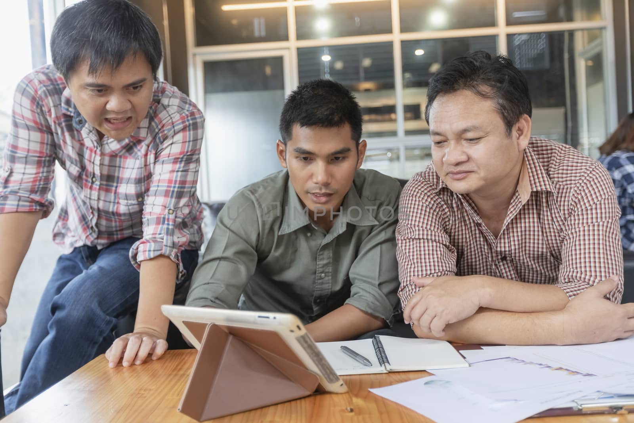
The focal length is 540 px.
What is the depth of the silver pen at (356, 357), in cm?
93.9
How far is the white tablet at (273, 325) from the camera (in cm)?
70.6
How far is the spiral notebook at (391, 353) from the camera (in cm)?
95.1
